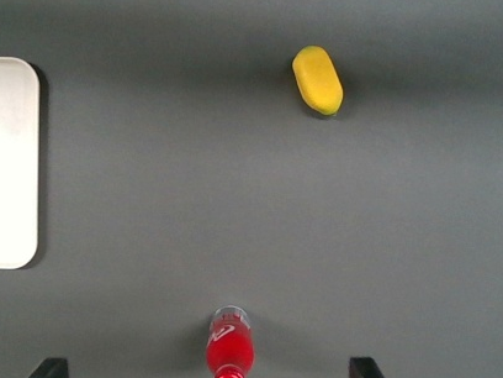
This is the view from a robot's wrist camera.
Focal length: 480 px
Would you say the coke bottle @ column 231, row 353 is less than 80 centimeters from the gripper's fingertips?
yes

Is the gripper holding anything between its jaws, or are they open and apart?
The jaws are open and apart, with nothing gripped.

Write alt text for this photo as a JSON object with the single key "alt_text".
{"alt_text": "A plain grey surface with a yellow oblong object near the top, a red bottle at the bottom and part of a white rounded-corner object at the left edge."}

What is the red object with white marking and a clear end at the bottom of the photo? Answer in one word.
Bottle

